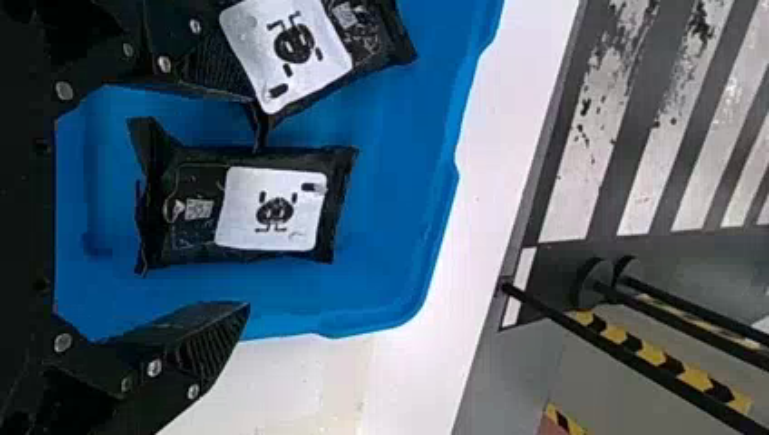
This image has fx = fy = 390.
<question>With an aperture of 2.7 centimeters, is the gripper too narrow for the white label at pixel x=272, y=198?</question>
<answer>Yes.</answer>
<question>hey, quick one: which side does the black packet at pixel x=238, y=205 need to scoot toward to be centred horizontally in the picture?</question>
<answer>Right.</answer>
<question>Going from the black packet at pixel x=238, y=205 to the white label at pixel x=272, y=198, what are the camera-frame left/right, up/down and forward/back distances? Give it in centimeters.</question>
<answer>1.8 centimeters right, then 0.5 centimeters up, then 1.1 centimeters forward.</answer>
